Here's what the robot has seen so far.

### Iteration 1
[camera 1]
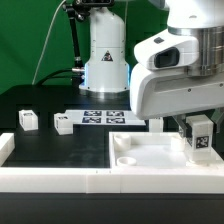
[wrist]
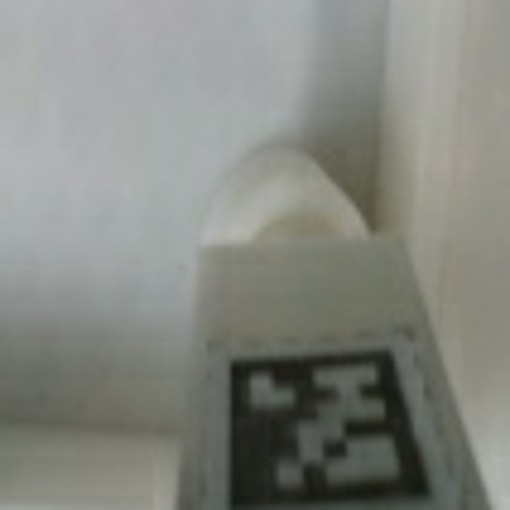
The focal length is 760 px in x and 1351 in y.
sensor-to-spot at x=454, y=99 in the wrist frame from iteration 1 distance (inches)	5.1

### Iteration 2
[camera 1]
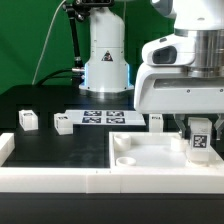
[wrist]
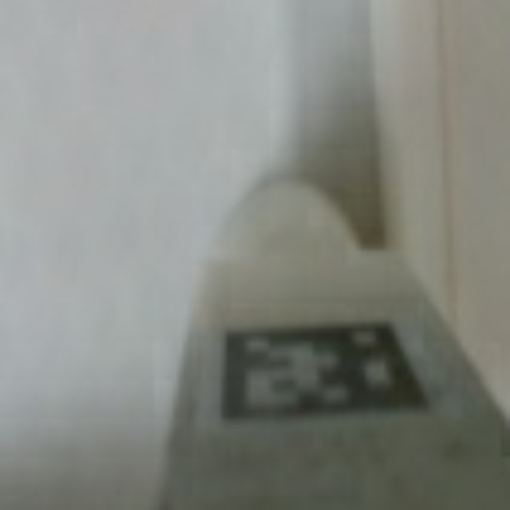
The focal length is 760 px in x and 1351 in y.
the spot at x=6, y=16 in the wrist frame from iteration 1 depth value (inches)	5.7
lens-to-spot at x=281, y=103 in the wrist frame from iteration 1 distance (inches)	6.0
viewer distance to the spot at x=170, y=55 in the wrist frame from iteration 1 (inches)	5.9
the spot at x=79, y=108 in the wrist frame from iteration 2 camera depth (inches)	5.5
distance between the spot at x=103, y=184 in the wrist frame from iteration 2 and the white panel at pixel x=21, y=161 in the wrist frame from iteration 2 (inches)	0.6
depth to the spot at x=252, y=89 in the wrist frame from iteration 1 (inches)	6.0
